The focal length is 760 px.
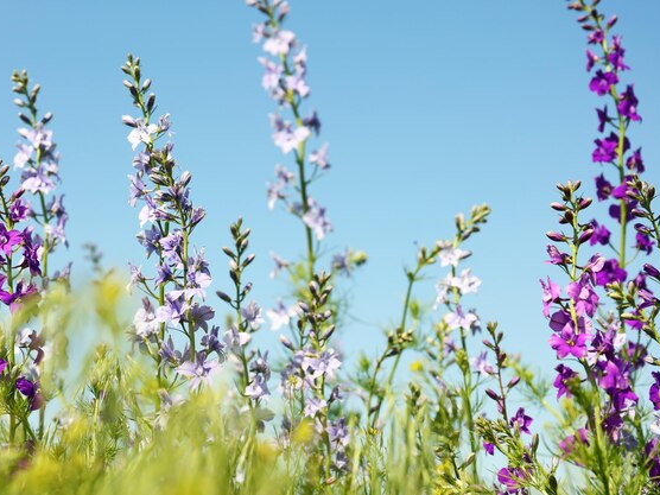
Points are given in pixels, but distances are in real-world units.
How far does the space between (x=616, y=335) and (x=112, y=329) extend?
2.08m

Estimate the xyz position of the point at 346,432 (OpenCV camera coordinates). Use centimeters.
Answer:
(8, 88, 358)

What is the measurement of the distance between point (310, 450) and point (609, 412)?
1.25m

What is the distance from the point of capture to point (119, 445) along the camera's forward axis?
3705 millimetres

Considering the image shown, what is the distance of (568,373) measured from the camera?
3087mm

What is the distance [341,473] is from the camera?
3440mm

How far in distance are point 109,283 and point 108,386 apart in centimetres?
105

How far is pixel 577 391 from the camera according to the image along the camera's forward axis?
244 cm

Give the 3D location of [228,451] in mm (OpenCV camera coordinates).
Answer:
(-312, 627, 2317)

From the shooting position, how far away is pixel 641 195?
372 cm

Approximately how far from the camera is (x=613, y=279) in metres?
3.38

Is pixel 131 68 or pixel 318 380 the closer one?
pixel 318 380

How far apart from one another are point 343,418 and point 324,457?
1.31ft

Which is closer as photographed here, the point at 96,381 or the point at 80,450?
the point at 80,450

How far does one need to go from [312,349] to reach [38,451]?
4.09 feet

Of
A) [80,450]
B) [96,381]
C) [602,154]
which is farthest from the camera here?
[602,154]

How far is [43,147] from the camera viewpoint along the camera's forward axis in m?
4.60

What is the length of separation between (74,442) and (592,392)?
194cm

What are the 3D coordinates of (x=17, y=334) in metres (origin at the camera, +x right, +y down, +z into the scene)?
(-1.55, 0.43, 3.74)

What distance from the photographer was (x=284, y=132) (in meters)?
3.19

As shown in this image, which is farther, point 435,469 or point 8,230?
point 8,230

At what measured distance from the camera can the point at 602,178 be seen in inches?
172

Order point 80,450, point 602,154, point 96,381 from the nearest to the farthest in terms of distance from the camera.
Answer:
point 80,450, point 96,381, point 602,154
